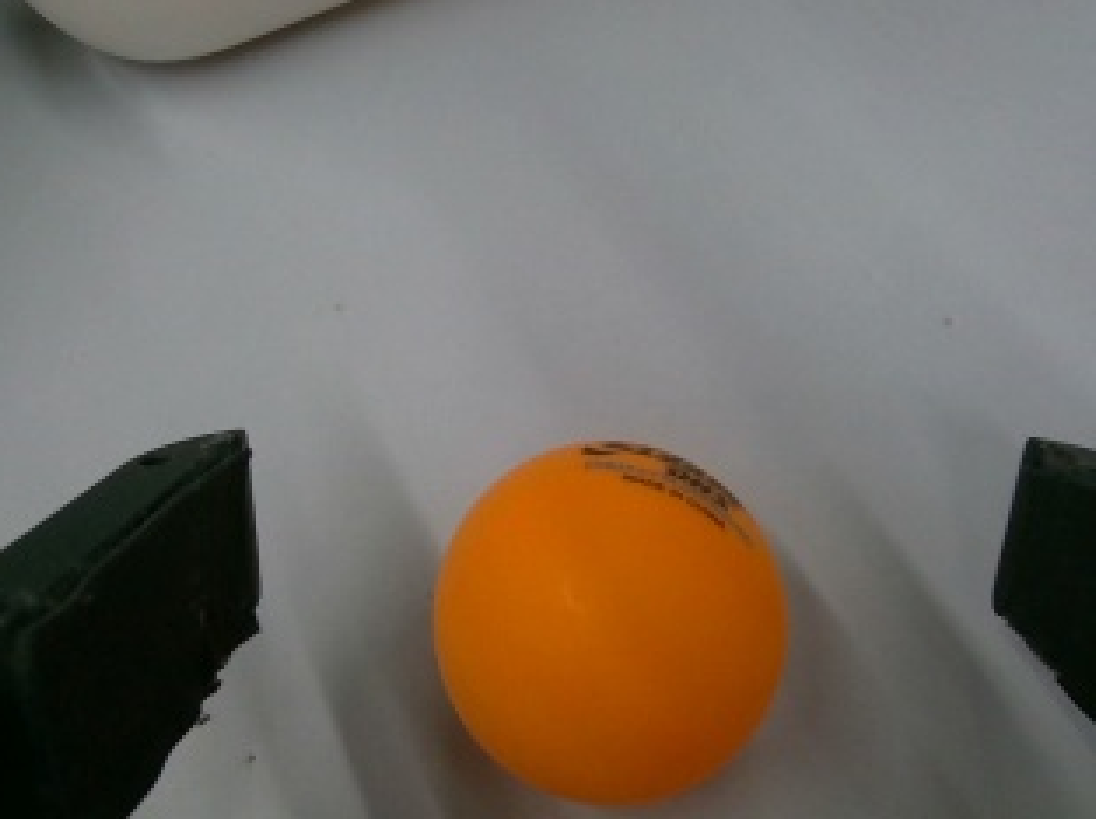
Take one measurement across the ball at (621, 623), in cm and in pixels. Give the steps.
True size ≈ 3.8 cm
Opposite edges: (435, 623), (786, 623)
Size in the image = 786 - 435 = 351 px
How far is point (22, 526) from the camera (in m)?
0.12
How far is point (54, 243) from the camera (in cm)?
14.9
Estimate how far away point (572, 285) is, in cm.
13.6
